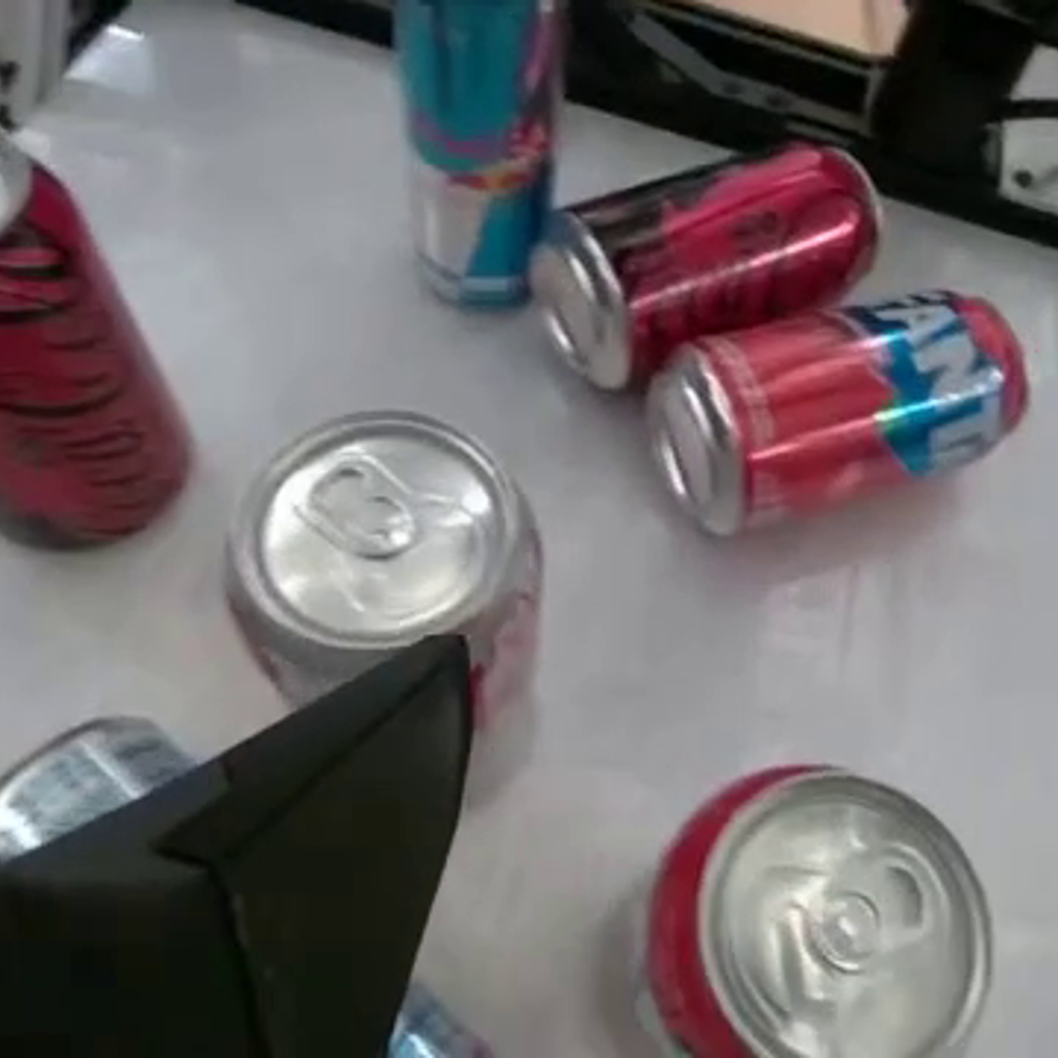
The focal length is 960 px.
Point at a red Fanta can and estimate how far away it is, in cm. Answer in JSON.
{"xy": [821, 407], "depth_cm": 29.8}
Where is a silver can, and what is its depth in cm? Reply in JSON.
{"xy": [383, 556], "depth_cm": 18.4}
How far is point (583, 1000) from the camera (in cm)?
26.5
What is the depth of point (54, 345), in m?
0.226
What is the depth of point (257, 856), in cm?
6.1
